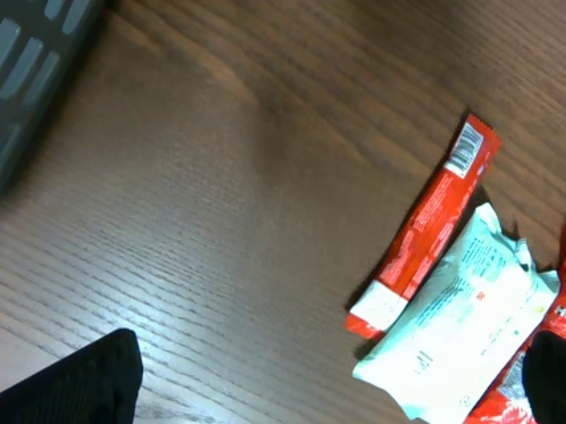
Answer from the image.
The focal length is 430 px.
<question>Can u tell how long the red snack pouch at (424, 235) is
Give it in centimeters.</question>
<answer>around 15.4 centimetres</answer>
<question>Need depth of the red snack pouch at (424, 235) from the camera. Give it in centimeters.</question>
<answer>around 26.9 centimetres</answer>
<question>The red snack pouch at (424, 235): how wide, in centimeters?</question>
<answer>around 2.8 centimetres</answer>
